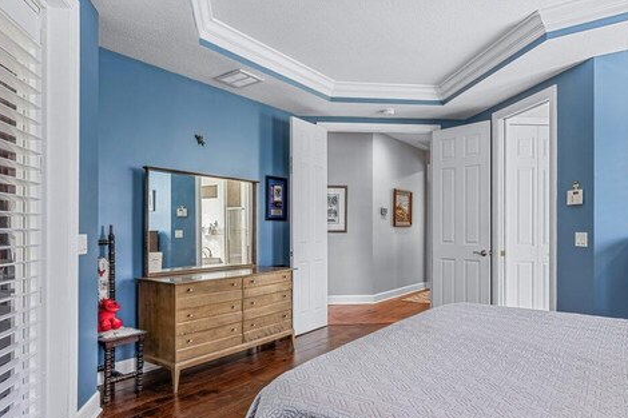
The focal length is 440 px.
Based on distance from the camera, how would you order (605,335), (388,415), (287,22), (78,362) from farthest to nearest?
1. (287,22)
2. (78,362)
3. (605,335)
4. (388,415)

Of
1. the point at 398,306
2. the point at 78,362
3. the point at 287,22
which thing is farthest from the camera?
the point at 398,306

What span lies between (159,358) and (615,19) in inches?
144

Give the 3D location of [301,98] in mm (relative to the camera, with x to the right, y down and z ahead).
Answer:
(-133, -1077, 4244)

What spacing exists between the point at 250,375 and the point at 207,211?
136 cm

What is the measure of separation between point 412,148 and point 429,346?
6.08 m

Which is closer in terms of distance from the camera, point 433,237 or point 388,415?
point 388,415

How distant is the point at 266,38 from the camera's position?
3279 millimetres

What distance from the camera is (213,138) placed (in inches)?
151

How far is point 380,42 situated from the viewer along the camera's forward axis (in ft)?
11.2

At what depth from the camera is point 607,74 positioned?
319 cm

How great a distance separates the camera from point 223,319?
3.26 meters

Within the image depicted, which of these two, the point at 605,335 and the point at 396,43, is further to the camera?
the point at 396,43

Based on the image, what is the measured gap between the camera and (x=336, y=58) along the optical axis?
3724 mm

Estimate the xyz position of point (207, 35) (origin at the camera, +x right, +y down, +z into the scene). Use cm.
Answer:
(-74, -121, 299)

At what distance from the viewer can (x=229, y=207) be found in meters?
3.84

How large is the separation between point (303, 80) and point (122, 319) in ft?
8.32

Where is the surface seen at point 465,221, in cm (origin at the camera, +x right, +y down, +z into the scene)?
(154, 12, 461)

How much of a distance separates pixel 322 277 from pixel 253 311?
4.54ft

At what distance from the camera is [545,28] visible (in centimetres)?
296

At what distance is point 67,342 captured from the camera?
6.68 ft

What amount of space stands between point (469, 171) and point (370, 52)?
5.69 ft

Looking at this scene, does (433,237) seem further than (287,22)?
Yes
